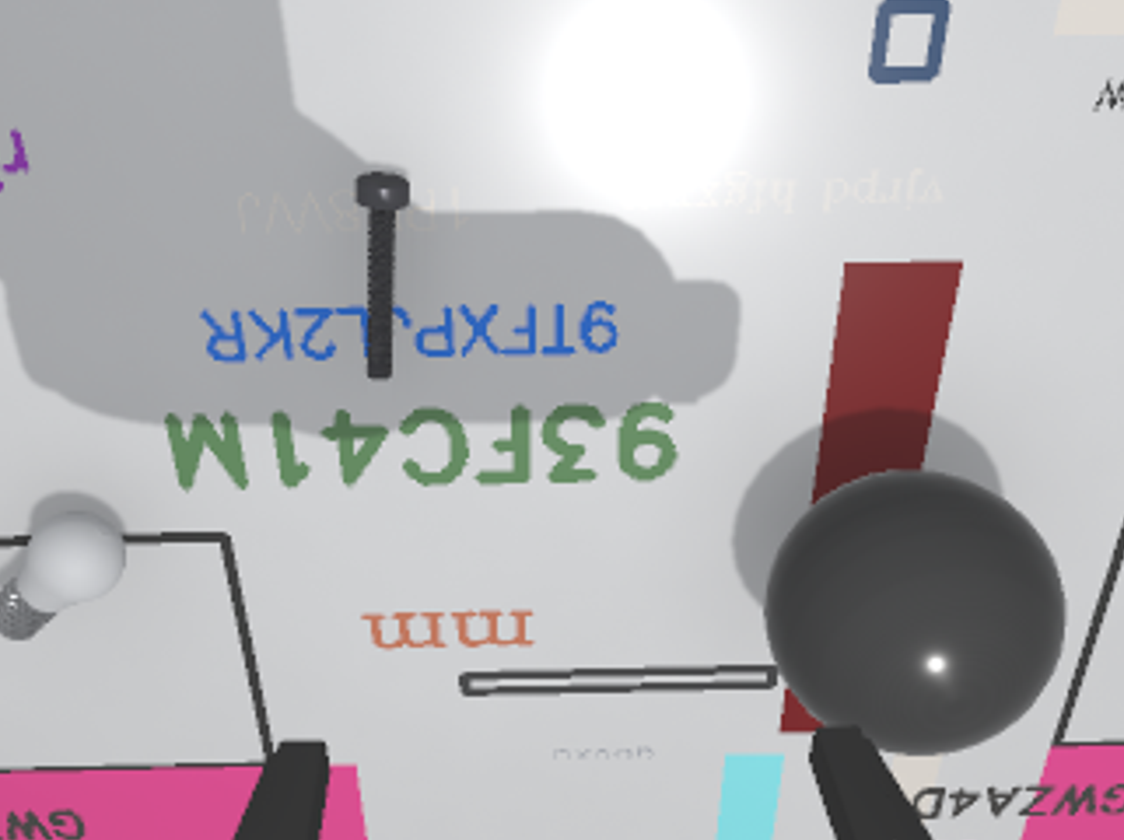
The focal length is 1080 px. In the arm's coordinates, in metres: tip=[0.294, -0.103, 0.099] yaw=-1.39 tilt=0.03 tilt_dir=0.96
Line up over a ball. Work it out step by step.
Ball: at (915, 610)
Going straight down, the gripper lands at: (551, 429)
Error right in the picture ~ 0.073 m
Error up in the picture ~ -0.012 m
Picture right, in the arm's axes = (cos(yaw), sin(yaw)) = (cos(-1.39), sin(-1.39)) = (0.180, -0.984)
Picture up, in the arm's axes = (-sin(yaw), cos(yaw)) = (0.984, 0.180)
Move = error right * picture right + error up * picture up = 0.073 * (0.180, -0.984) + (-0.012) * (0.984, 0.180) = (0.001, -0.074) m
New position = tip + move = (0.294, -0.103) + (0.001, -0.074) = (0.295, -0.177) m
Distance to move = sqrt(0.001**2 + (-0.074)**2) = 0.074 m
Already lined up (within 0.02 m)? 0.074 >= 0.02, so no
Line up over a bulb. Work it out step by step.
Bulb: at (57, 572)
Going straight down, the gripper lands at: (551, 429)
Error right in the picture ~ -0.119 m
Error up in the picture ~ -0.026 m
Picture right, in the arm's axes = (cos(yaw), sin(yaw)) = (cos(-1.39), sin(-1.39)) = (0.180, -0.984)
Picture up, in the arm's axes = (-sin(yaw), cos(yaw)) = (0.984, 0.180)
Move = error right * picture right + error up * picture up = -0.119 * (0.180, -0.984) + (-0.026) * (0.984, 0.180) = (-0.047, 0.112) m
New position = tip + move = (0.294, -0.103) + (-0.047, 0.112) = (0.247, 0.009) m
Distance to move = sqrt((-0.047)**2 + 0.112**2) = 0.121 m
Already lined up (within 0.02 m)? 0.121 >= 0.02, so no
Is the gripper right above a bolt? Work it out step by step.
Bolt: at (379, 260)
Going straight down, the gripper lands at: (551, 429)
Error right in the picture ~ -0.038 m
Error up in the picture ~ 0.044 m
Picture right, in the arm's axes = (cos(yaw), sin(yaw)) = (cos(-1.39), sin(-1.39)) = (0.180, -0.984)
Picture up, in the arm's axes = (-sin(yaw), cos(yaw)) = (0.984, 0.180)
Move = error right * picture right + error up * picture up = -0.038 * (0.180, -0.984) + 0.044 * (0.984, 0.180) = (0.036, 0.045) m
New position = tip + move = (0.294, -0.103) + (0.036, 0.045) = (0.330, -0.058) m
Distance to move = sqrt(0.036**2 + 0.045**2) = 0.058 m
Lined up (within 0.02 m)? 0.058 >= 0.02, so no
